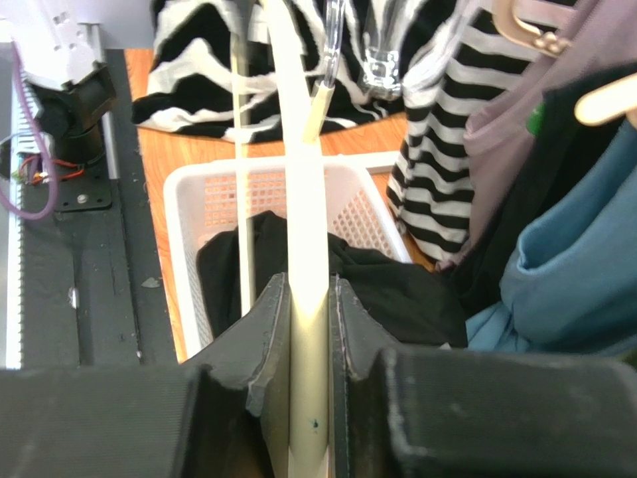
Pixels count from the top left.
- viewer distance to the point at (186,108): 65.5 cm.
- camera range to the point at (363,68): 71.1 cm.
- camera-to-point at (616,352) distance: 34.4 cm.
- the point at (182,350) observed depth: 49.9 cm.
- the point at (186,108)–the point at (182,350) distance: 37.0 cm.
